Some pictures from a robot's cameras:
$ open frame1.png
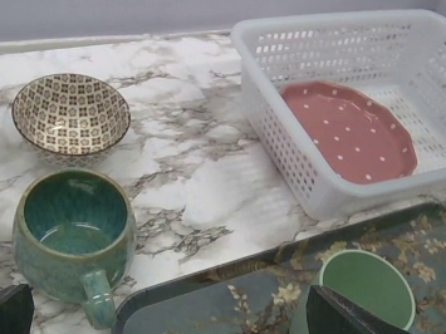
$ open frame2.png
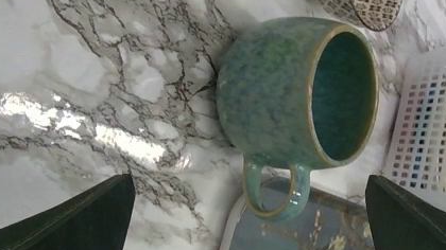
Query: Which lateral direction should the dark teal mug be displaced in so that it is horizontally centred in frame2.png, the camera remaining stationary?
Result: left
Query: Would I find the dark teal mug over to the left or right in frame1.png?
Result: left
